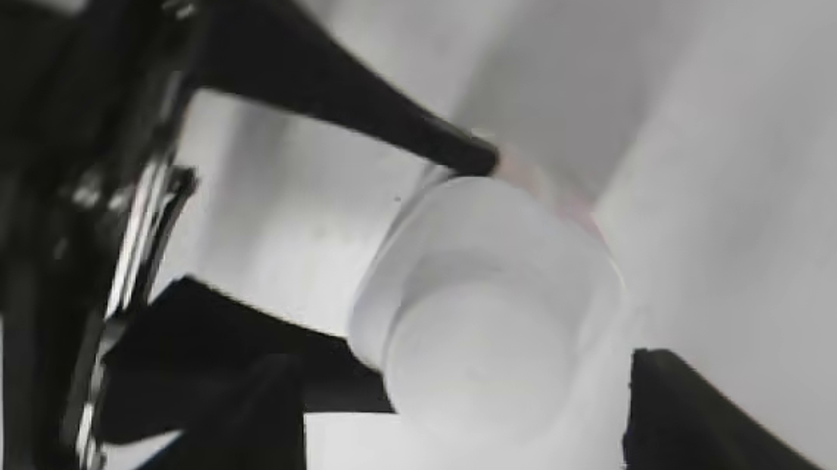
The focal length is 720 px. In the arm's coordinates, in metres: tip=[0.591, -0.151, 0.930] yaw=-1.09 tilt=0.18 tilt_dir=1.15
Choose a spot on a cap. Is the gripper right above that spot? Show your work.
Cap: at (481, 341)
Spot straight below the gripper: (478, 351)
Offset right in the picture: about 0.001 m
Offset up in the picture: about 0.002 m
Picture right, in the arm's axes = (cos(yaw), sin(yaw)) = (cos(-1.09), sin(-1.09)) = (0.462, -0.887)
Picture up, in the arm's axes = (-sin(yaw), cos(yaw)) = (0.887, 0.462)
Move = offset right * picture right + offset up * picture up = 0.001 * (0.462, -0.887) + 0.002 * (0.887, 0.462) = (0.002, 0.000) m
New position = tip + move = (0.591, -0.151) + (0.002, 0.000) = (0.593, -0.151) m
Length of the move = sqrt(0.002^2 + 0.000^2) = 0.002 m
Lined up (within 0.02 m)? 0.002 < 0.02, so yes
